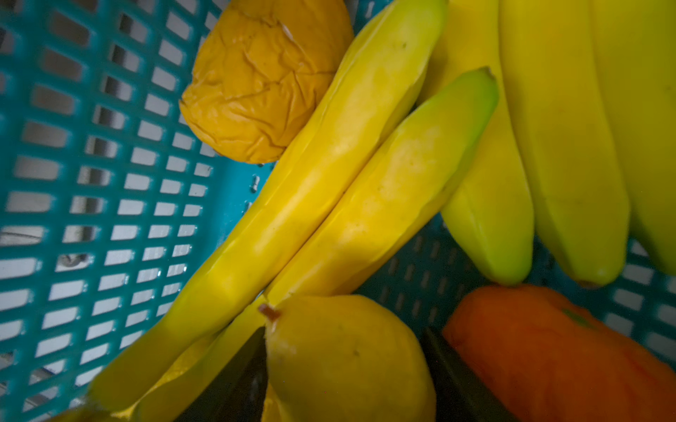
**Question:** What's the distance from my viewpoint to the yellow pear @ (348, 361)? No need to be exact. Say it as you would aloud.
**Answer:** Sixty-three millimetres

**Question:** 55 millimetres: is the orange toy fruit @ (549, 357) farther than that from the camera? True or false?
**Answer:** True

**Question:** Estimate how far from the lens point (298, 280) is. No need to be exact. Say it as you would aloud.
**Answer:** Ninety-one millimetres

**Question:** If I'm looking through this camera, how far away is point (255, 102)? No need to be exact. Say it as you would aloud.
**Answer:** Ninety millimetres

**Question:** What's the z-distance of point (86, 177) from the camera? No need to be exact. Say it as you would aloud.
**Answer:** Eighty-eight millimetres

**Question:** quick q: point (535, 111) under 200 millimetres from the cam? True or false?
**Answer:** True

